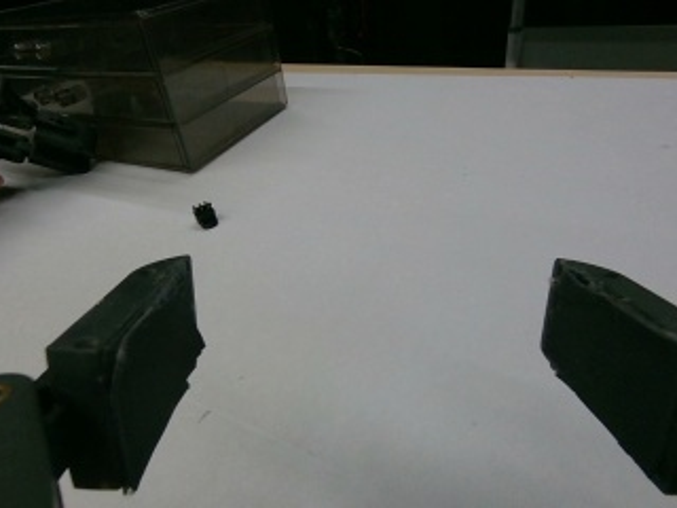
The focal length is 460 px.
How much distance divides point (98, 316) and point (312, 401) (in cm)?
10.8

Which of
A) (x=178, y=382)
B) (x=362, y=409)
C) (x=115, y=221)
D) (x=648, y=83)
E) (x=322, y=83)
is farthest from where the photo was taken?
(x=322, y=83)

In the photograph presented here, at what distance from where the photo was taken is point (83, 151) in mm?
330

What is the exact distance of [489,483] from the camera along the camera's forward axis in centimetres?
13.4

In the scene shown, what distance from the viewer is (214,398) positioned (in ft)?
0.55

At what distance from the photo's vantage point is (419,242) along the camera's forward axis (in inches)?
9.06

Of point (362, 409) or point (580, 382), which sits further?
point (362, 409)

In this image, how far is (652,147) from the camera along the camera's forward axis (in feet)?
0.92

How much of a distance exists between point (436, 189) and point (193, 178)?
0.17 meters

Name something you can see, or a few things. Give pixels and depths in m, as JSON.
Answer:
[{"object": "box", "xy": [144, 85], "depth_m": 0.295}]

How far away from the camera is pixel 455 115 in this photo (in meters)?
0.35

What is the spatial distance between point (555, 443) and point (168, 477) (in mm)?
122

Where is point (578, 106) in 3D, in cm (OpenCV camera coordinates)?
(17.6, -10.8, 33.9)

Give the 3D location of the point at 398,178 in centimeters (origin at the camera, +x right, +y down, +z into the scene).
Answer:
(3.7, -4.6, 28.5)

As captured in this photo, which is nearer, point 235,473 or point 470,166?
point 235,473

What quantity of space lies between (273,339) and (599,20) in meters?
1.82

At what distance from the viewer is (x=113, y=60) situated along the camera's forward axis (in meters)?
0.29

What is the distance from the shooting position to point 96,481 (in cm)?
6.5
